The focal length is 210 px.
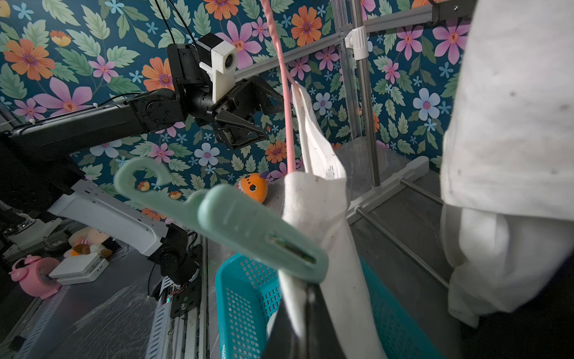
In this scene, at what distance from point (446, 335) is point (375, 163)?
330mm

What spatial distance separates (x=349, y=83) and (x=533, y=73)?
844mm

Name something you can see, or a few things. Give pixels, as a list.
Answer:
- pink hanger (287, 121)

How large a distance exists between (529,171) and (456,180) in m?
0.031

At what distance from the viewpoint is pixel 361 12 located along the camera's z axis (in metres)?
0.357

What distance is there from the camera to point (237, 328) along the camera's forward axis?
38.2cm

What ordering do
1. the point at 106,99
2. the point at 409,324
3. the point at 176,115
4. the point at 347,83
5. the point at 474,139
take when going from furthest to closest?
the point at 347,83
the point at 106,99
the point at 176,115
the point at 409,324
the point at 474,139

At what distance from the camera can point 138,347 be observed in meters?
0.501

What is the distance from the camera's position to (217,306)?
39.4 centimetres

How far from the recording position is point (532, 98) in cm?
7.8

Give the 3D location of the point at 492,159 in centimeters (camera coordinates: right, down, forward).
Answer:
(10.4, -0.9, 9.9)

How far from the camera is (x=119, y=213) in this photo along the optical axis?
0.457 metres

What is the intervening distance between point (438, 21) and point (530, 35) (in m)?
0.488

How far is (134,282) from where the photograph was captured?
66.9 centimetres

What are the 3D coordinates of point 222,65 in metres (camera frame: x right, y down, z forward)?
(-0.088, -0.146, 0.284)

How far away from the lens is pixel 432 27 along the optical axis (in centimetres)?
45.6

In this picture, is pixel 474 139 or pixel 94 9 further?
pixel 94 9

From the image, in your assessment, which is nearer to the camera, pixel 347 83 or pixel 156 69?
pixel 156 69
